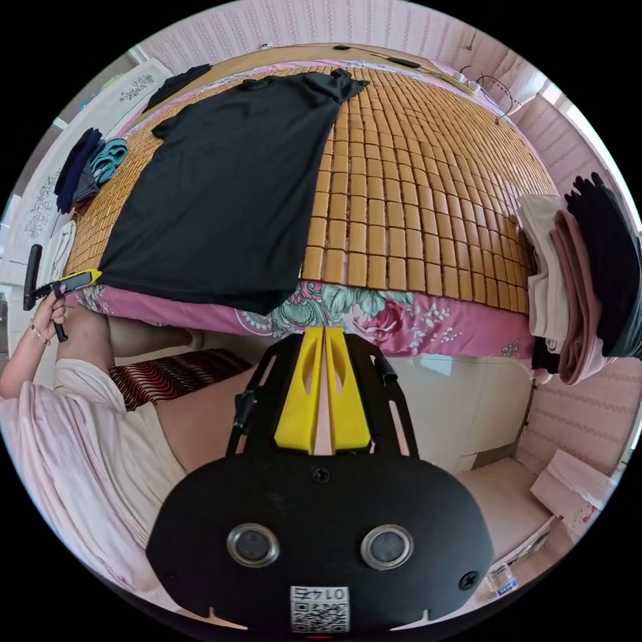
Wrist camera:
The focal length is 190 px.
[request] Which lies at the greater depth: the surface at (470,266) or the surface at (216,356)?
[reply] Looks like the surface at (216,356).
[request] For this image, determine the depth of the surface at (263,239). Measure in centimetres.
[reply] Roughly 21.2 centimeters.
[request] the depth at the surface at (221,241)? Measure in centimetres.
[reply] I'd estimate 21.4 centimeters.
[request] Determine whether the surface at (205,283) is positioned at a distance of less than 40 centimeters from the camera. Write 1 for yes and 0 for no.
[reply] 1
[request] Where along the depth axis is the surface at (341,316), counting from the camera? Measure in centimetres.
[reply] It's roughly 22.1 centimeters from the lens.
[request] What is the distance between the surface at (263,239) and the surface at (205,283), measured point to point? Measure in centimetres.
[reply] I get 9.7 centimeters.
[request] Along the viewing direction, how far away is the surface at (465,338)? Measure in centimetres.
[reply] The depth is 21.9 centimeters.
